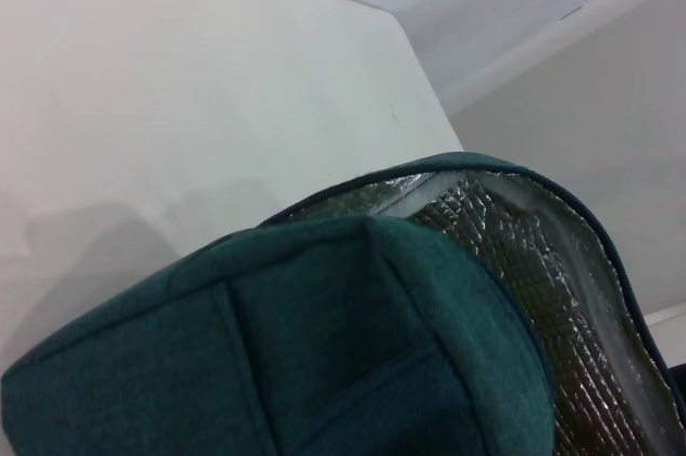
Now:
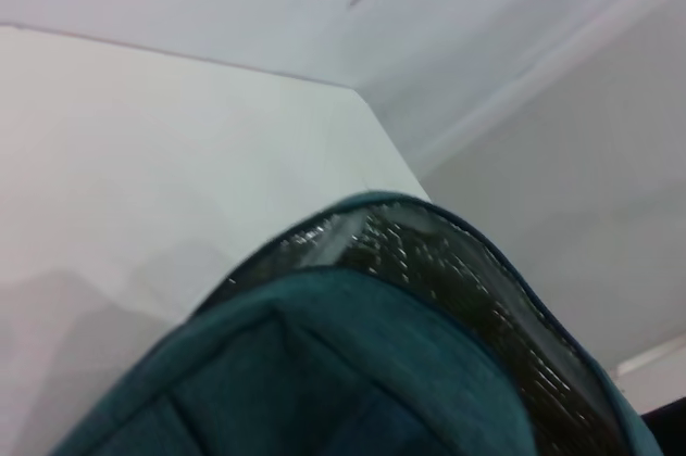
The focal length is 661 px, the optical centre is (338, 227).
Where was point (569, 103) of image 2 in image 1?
[611, 53]
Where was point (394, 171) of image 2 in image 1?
[424, 105]
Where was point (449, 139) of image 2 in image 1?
[482, 80]
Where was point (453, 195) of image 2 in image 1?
[478, 139]
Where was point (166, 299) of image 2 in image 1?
[185, 210]
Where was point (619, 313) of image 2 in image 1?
[631, 274]
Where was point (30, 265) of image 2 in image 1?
[48, 160]
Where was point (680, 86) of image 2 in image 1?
out of view
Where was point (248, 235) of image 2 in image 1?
[272, 154]
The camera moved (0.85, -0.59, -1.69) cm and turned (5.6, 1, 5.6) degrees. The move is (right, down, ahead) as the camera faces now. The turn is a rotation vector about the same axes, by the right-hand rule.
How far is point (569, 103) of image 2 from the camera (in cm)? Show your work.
In image 1: (611, 53)
Lens distortion: small
Without the rotation = (611, 53) rotated by (-5.6, -1, -5.6) degrees = (577, 97)
Disparity in x = 577 - 569 = 8 px, too small to triangulate
Depth ≈ 139.3 cm
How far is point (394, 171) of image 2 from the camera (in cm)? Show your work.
In image 1: (424, 105)
Lens distortion: small
Without the rotation = (424, 105) rotated by (-5.6, -1, -5.6) degrees = (402, 164)
Disparity in x = 402 - 394 = 8 px, too small to triangulate
Depth ≈ 80.7 cm
